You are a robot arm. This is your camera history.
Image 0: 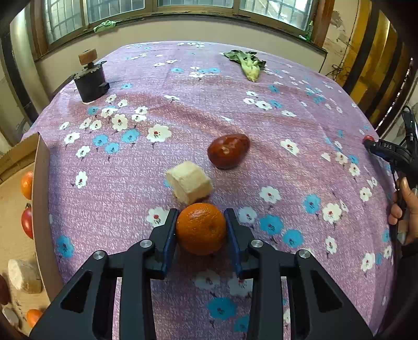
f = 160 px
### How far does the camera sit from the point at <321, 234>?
Around 121 mm

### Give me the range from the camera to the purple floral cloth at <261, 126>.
Around 193 mm

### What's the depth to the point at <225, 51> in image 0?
Around 383 mm

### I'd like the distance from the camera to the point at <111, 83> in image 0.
Around 247 mm

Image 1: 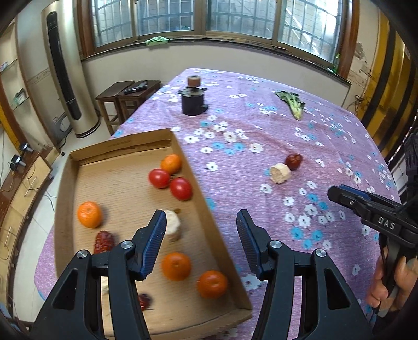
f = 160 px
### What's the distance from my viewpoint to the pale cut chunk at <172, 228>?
Around 172 mm

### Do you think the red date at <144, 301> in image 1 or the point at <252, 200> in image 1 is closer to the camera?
The red date at <144, 301> in image 1

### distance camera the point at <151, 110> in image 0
Around 195 mm

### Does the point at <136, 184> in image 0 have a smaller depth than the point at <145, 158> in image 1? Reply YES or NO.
YES

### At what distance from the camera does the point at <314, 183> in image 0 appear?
Around 151 mm

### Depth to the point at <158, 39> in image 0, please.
Around 853 mm

